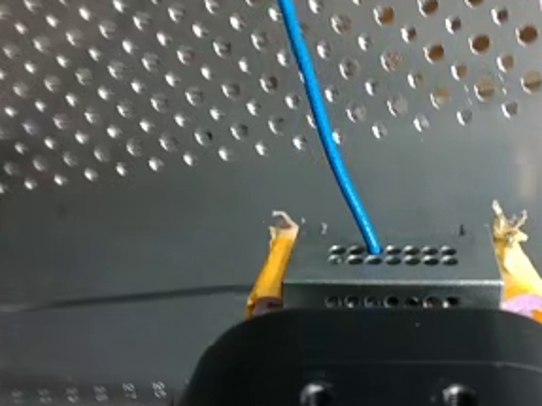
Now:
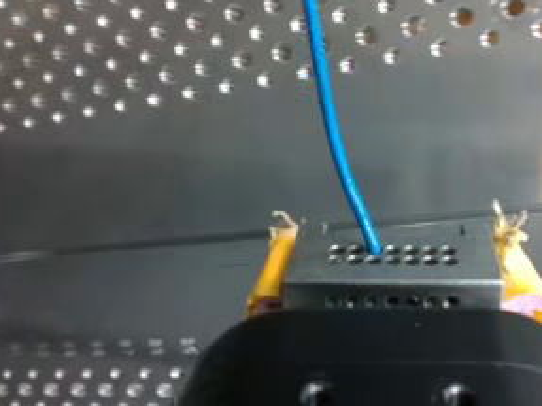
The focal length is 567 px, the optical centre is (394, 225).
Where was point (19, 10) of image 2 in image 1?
[20, 81]
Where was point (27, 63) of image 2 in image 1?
[28, 129]
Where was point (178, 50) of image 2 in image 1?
[178, 119]
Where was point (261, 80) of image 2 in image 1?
[259, 149]
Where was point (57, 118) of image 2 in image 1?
[58, 180]
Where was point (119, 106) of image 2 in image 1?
[121, 170]
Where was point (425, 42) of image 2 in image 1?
[410, 117]
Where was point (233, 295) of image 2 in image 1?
hidden
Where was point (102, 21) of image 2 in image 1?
[103, 93]
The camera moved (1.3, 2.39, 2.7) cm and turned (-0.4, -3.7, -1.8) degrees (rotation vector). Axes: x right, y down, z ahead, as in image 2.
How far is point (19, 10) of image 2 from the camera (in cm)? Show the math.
In image 1: (20, 81)
Lens distortion: small
Corrected for the turn = (20, 81) rotated by (0.4, 3.7, 1.8) degrees = (74, 72)
Disparity in y = 72 - 10 = 62 px
Pixels from centre = 72 - 225 = -153 px
Depth = (focal length * move down - pixels from centre * move ahead) / disparity = (567 * 2.39 - (-153) * 2.7) / 62 = (1355.13 - (-413.1)) / 62 = 1768.23 / 62 = 28.5 cm
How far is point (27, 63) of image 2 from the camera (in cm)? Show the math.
In image 1: (28, 129)
Lens distortion: small
Corrected for the turn = (28, 129) rotated by (0.4, 3.7, 1.8) degrees = (81, 118)
Disparity in y = 118 - 63 = 55 px
Pixels from centre = 118 - 225 = -107 px
Depth = (focal length * move down - pixels from centre * move ahead) / disparity = (567 * 2.39 - (-107) * 2.7) / 55 = (1355.13 - (-288.9)) / 55 = 1644.03 / 55 = 29.9 cm
